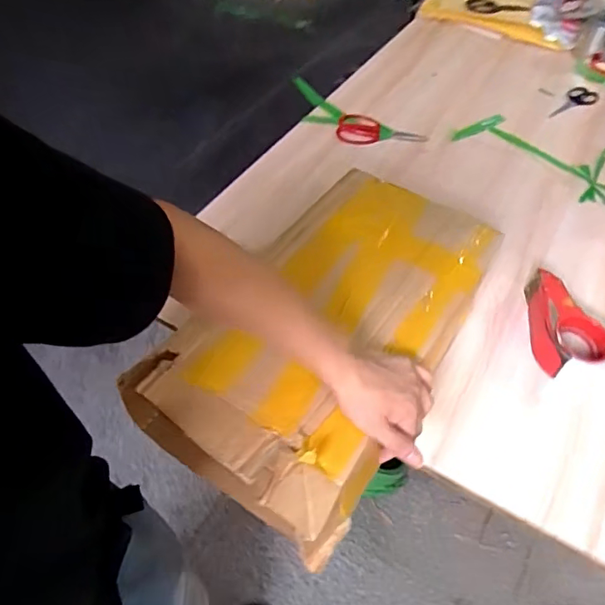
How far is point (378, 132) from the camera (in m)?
1.056
